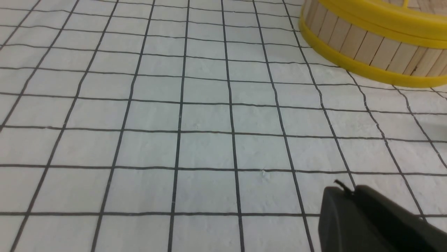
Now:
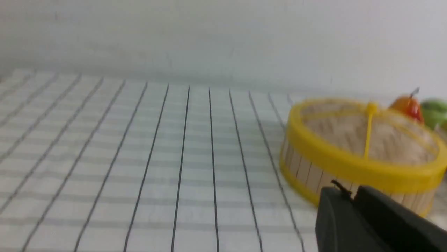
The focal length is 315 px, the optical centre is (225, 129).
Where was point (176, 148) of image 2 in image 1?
[181, 2]
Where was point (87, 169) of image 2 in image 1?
[82, 19]
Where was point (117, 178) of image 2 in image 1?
[117, 30]
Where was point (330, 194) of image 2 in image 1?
on the gripper
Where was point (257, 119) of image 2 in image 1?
out of view
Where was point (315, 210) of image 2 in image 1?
[336, 71]
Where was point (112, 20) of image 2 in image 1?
out of view
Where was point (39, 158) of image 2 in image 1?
[28, 6]
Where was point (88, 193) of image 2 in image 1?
[86, 44]
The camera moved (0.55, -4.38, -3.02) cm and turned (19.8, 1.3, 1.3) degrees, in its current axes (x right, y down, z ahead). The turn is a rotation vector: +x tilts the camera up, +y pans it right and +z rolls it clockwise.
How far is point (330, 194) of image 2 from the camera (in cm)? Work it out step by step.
Match in image 1: it moves with the camera, so can't triangulate
Depth by eye ≈ 10.8 cm
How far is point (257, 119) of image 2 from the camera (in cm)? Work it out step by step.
Match in image 1: out of view, so can't triangulate
Depth by eye ≈ 62.0 cm
